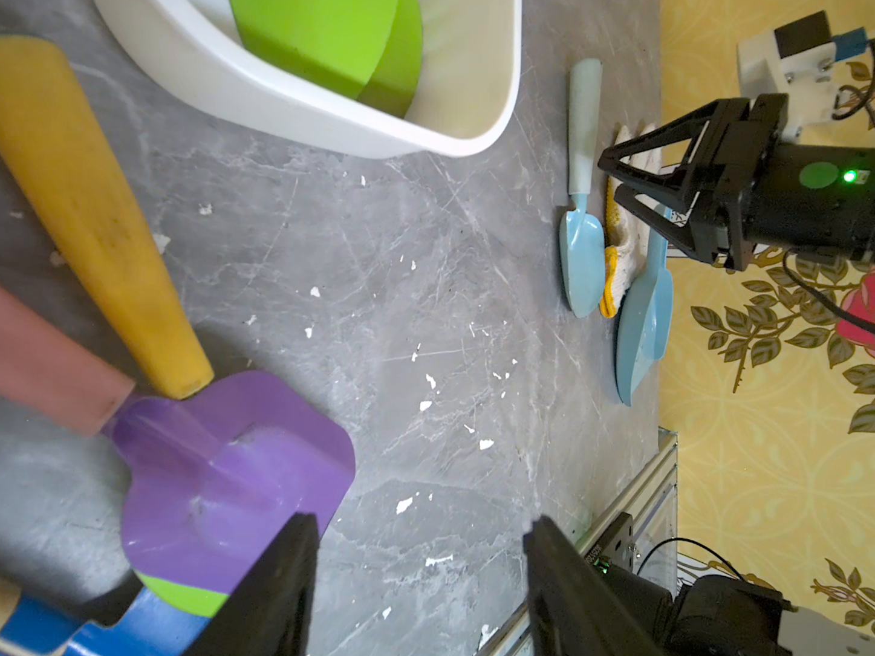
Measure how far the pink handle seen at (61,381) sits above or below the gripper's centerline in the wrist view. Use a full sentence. Seen from the wrist camera, the pink handle seen at (61,381) sits off the gripper axis vertically, at 0.025 meters up.
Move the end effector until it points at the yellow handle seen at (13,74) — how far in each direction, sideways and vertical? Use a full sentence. Relative to where the gripper currently aims, the yellow handle seen at (13,74) lies 0.102 meters left and 0.092 meters up.
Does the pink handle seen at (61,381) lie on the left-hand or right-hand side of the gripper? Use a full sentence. In this image, the pink handle seen at (61,381) sits on the gripper's left.
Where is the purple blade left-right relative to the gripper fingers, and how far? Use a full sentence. Taken left-right from the claw, the purple blade is located 0.059 meters left.
